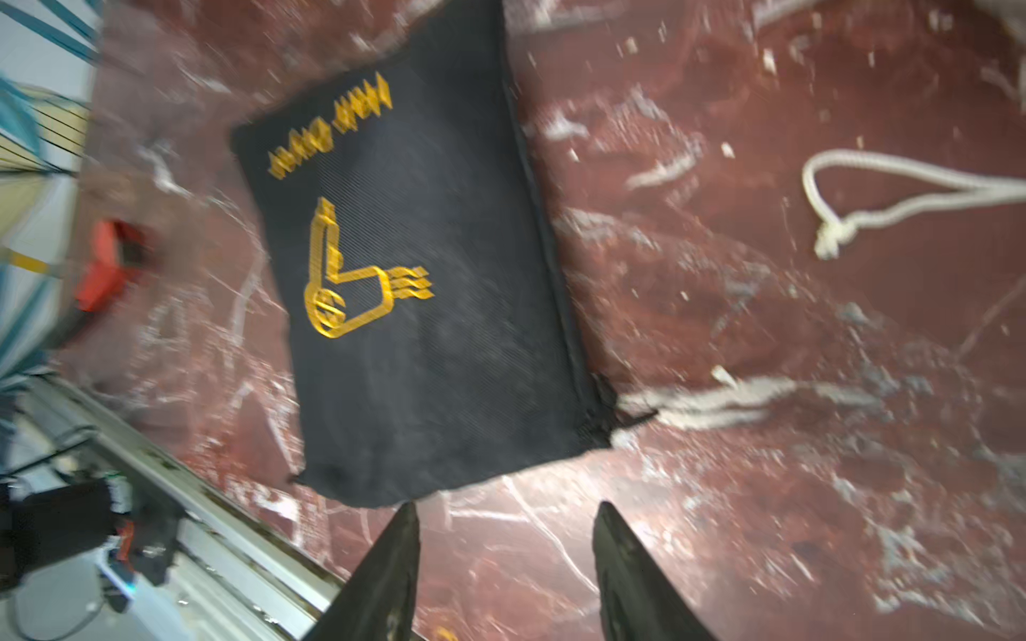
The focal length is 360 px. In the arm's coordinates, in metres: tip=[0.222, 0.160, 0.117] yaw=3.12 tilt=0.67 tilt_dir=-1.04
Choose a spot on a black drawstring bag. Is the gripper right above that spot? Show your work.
Black drawstring bag: pixel (447, 388)
Going straight down, the gripper lands at: (572, 447)
Gap right in the image ≈ -0.057 m
Gap up in the image ≈ 0.024 m
Image right, in the arm's axes = (cos(yaw), sin(yaw)) = (cos(3.12), sin(3.12)) = (-1.000, 0.022)
Image up, in the arm's axes = (-sin(yaw), cos(yaw)) = (-0.022, -1.000)
Move = gap right × image right + gap up × image up = -0.057 × (-1.000, 0.022) + 0.024 × (-0.022, -1.000) = (0.056, -0.025) m
Goal = tip + move = (0.222, 0.160) + (0.056, -0.025) = (0.278, 0.135) m
Length of the move = √(0.056² + (-0.025)²) = 0.061 m
Lined up (within 0.02 m)? 0.061 ≥ 0.02, so no
